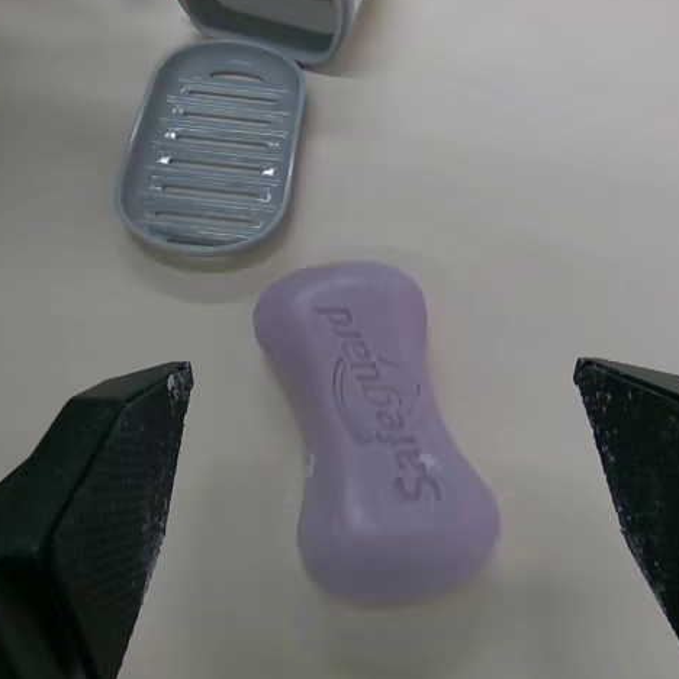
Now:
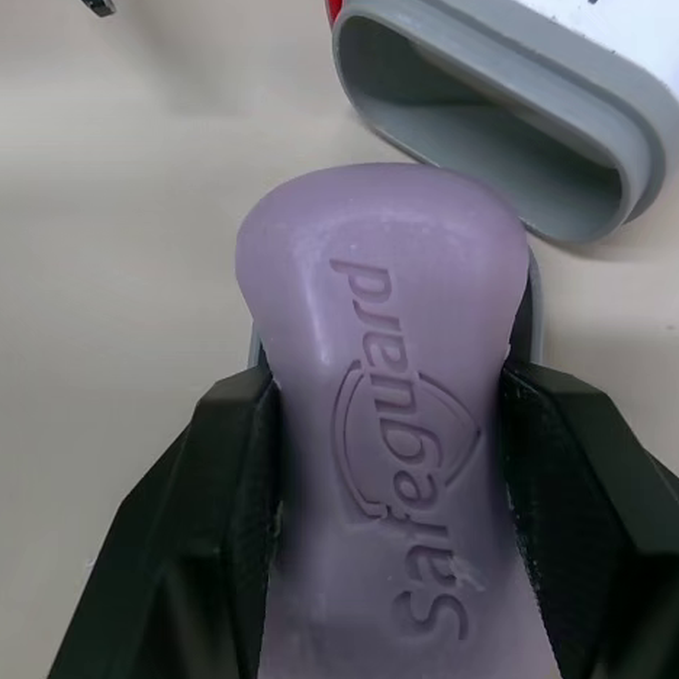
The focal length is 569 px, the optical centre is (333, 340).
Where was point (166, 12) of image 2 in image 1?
out of view
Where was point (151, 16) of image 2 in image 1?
out of view
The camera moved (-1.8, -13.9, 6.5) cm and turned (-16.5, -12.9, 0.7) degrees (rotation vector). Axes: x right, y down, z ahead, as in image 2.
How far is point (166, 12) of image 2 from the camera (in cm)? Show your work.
Same point in image 1: out of view, so can't triangulate
Depth ≈ 15.4 cm
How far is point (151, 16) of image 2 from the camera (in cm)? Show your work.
Same point in image 1: out of view, so can't triangulate
Depth ≈ 15.4 cm
